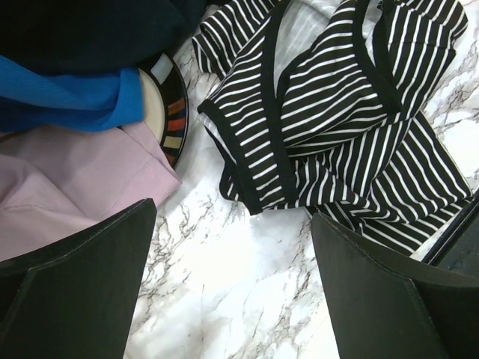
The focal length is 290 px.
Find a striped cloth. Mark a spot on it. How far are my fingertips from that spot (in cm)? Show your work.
Where the fingertips would meet: pixel (228, 220), depth: about 14.9 cm
Striped cloth: pixel (338, 141), depth: about 25.5 cm
Forward = object depth - fingertip depth = 25.5 - 14.9 = 10.6 cm
Right of the fingertips: about 9.1 cm
Down from the fingertips: about -5.5 cm
Distance = sqrt(forward^2 + right^2 + down^2) = sqrt(10.6^2 + 9.1^2 + (-5.5)^2) = 15.0 cm
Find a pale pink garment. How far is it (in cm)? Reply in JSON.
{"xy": [67, 179], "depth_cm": 32.8}
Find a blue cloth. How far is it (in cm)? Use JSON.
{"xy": [102, 101], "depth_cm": 29.9}
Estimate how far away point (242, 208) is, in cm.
30.6
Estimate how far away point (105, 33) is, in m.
0.294
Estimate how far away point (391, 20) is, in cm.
24.0
